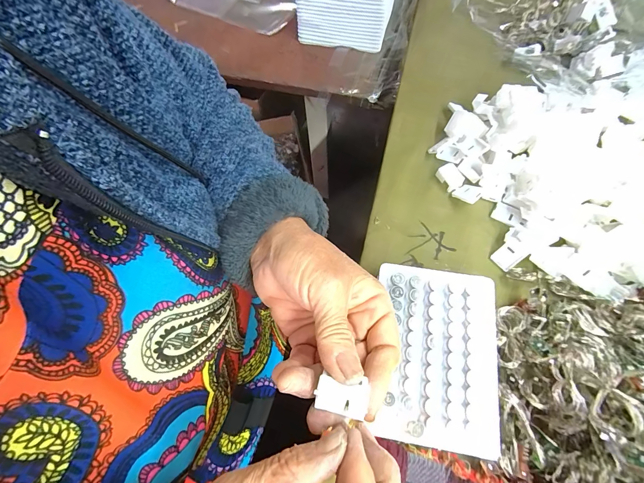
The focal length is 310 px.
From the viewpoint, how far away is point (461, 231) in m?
0.313

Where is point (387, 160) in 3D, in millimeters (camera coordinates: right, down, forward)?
(72, -89, 343)

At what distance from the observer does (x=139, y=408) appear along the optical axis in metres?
0.192

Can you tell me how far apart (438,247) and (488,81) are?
0.827ft

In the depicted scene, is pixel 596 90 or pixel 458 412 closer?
pixel 458 412

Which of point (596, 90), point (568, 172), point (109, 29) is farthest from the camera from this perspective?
point (596, 90)

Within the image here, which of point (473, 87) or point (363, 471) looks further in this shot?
point (473, 87)

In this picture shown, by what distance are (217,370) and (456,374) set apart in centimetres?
18.8

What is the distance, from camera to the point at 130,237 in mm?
198

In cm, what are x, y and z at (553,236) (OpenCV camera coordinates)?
(21.1, -0.4, 28.5)

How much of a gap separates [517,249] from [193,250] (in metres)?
0.282

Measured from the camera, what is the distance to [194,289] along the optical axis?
0.233m

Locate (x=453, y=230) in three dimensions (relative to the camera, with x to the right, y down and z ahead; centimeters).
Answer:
(13.1, -1.1, 31.4)

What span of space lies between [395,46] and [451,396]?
461 mm

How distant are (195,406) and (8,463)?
0.106 m

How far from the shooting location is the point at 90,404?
16.4 cm

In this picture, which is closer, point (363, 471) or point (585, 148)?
point (363, 471)

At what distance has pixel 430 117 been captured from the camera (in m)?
0.365

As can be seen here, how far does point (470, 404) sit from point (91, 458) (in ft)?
0.788

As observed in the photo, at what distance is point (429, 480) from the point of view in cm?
22.4

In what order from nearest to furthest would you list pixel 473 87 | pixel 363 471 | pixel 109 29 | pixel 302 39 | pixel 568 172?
pixel 363 471, pixel 109 29, pixel 568 172, pixel 473 87, pixel 302 39

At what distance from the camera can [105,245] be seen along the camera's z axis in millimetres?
188

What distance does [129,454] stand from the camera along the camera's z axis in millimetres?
187
